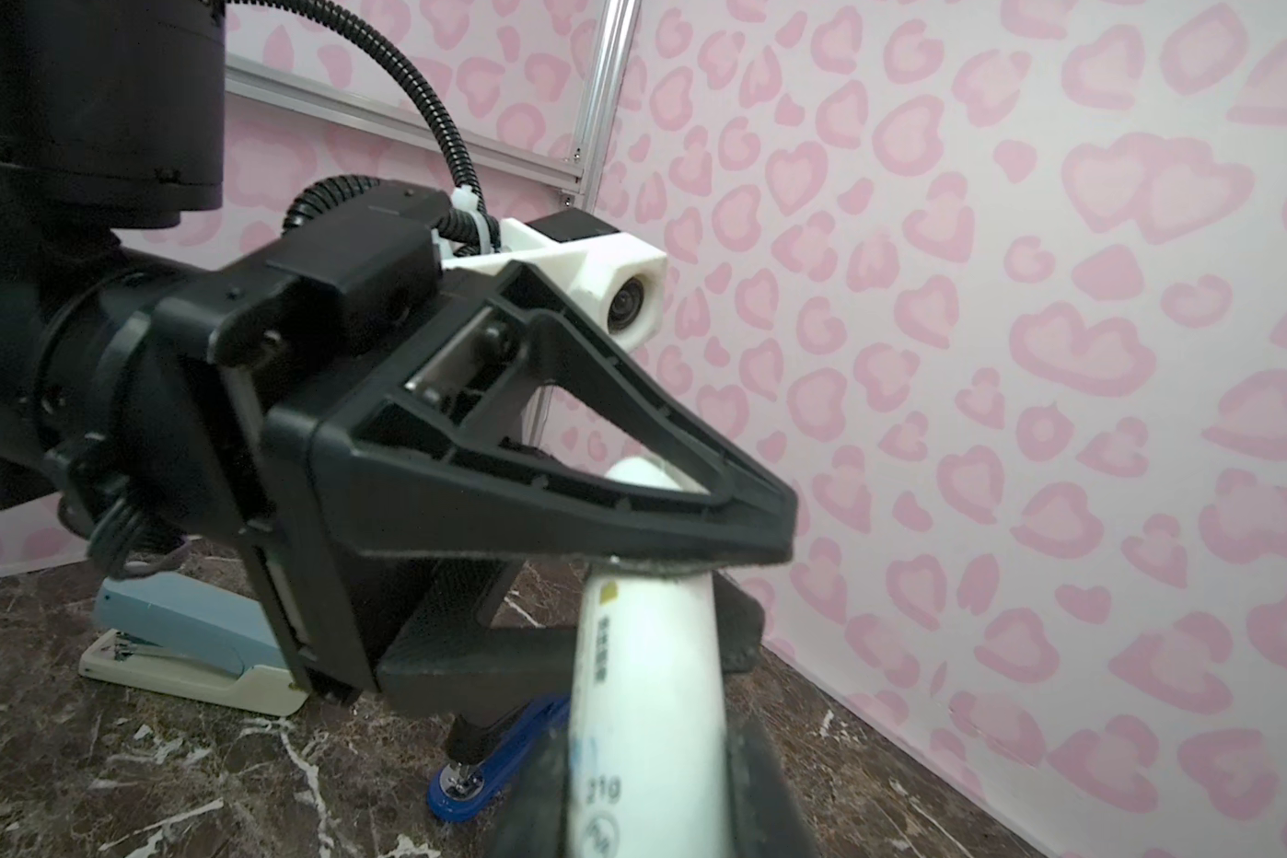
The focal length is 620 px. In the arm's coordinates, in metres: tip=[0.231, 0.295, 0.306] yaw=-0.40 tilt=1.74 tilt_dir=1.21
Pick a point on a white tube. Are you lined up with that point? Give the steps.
White tube: at (647, 821)
Going straight down, the gripper lands at: (632, 719)
Error right in the picture ≈ 0.001 m
Error up in the picture ≈ -0.018 m
Picture right, in the arm's axes = (cos(yaw), sin(yaw)) = (cos(-0.40), sin(-0.40)) = (0.921, -0.389)
Picture up, in the arm's axes = (-sin(yaw), cos(yaw)) = (0.389, 0.921)
Move = error right × picture right + error up × picture up = 0.001 × (0.921, -0.389) + (-0.018) × (0.389, 0.921) = (-0.006, -0.017) m
Goal = tip + move = (0.231, 0.295) + (-0.006, -0.017) = (0.225, 0.278) m
Length of the move = √((-0.006)² + (-0.017)²) = 0.018 m
Lined up (within 0.02 m)? 0.018 < 0.02, so yes
